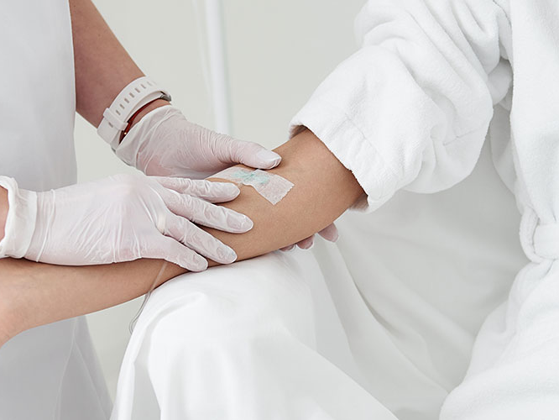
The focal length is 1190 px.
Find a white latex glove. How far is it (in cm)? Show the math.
Position in the image: (120, 222)
Edge pixels: (2, 228), (248, 218)
Size in the image = √((248 − 2)² + (228 − 218)²) = 246 px
Actual size ≈ 18.2 cm
Depth = focal length × actual size ÷ size in the image = 1190 × 18.2 ÷ 246 = 88.0 cm
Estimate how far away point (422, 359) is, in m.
1.123
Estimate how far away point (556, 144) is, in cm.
101.6
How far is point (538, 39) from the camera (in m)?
1.008
